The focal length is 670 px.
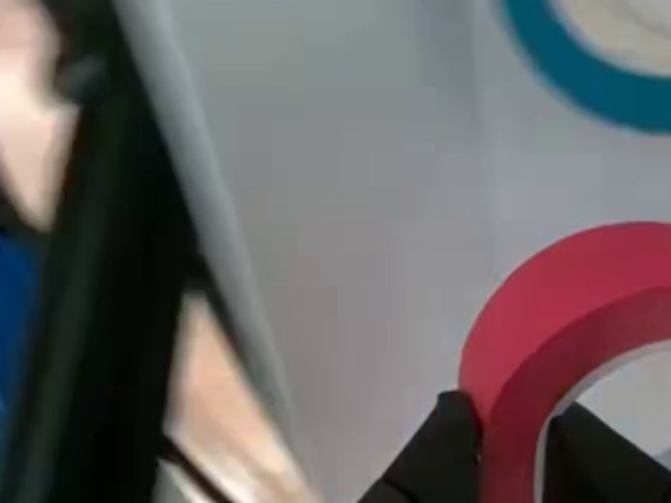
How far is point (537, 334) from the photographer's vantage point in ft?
0.301

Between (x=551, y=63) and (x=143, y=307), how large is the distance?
98 millimetres

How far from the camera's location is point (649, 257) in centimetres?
9.4

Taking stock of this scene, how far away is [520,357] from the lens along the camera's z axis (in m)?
0.091

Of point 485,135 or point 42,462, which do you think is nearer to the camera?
point 42,462

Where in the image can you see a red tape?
(663, 406)

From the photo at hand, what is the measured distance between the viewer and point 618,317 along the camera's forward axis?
8.7 centimetres

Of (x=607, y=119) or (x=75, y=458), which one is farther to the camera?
(x=607, y=119)

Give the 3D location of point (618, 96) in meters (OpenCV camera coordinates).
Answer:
(0.060, -0.033, 0.138)

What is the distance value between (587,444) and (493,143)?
99 mm

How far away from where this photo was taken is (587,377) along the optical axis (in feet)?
0.297

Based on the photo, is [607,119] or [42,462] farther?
[607,119]

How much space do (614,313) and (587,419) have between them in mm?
15

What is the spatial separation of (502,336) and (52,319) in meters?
0.072

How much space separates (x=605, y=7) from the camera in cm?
13.4

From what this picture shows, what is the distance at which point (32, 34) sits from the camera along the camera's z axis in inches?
9.67

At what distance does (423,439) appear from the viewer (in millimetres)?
85

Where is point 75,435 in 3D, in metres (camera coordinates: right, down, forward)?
(-0.040, 0.029, 0.110)
